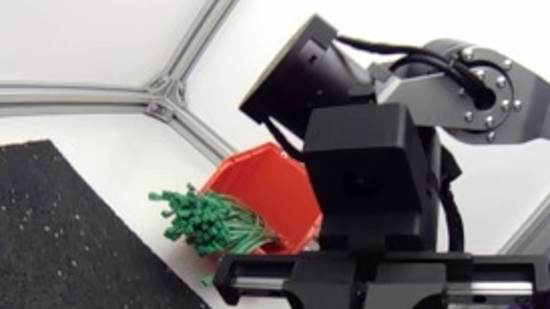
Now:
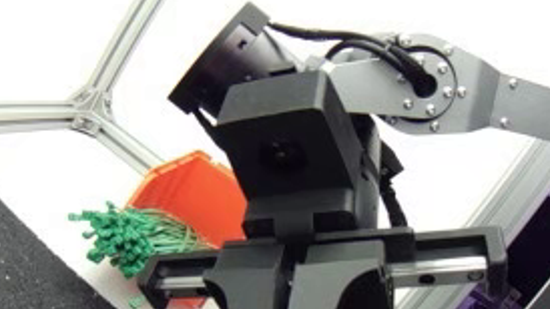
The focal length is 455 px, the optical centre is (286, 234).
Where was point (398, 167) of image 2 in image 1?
[456, 171]
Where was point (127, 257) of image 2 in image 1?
[203, 237]
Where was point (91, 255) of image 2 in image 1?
[168, 233]
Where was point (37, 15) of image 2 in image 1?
[118, 4]
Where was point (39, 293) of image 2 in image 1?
[116, 265]
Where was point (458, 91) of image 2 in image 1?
[514, 104]
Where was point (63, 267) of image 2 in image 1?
[138, 243]
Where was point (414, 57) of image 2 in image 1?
[475, 72]
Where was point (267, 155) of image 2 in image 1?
moved
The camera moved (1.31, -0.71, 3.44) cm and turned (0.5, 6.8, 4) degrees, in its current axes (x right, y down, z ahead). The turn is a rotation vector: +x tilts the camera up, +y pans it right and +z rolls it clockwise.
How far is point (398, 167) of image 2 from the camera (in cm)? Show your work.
In image 1: (456, 171)
Lens distortion: too large to triangulate
Depth by eye ≈ 27.9 cm
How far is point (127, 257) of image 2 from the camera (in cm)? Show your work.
In image 1: (203, 237)
Lens distortion: too large to triangulate
Depth by eye ≈ 42.2 cm
